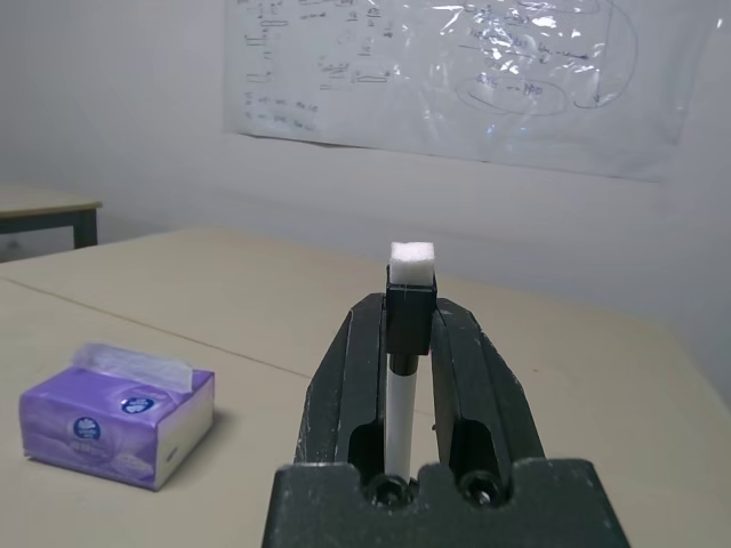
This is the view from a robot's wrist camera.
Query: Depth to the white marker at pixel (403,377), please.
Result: 0.132 m
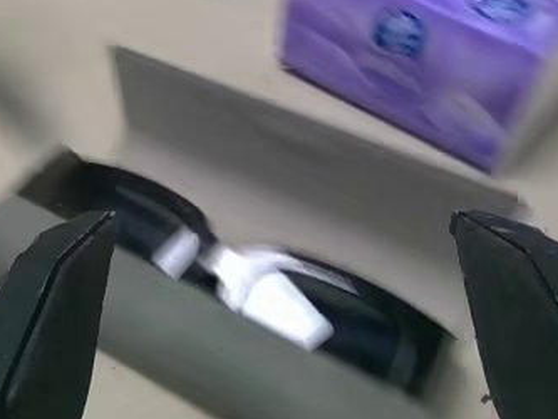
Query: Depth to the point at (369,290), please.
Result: 0.201 m
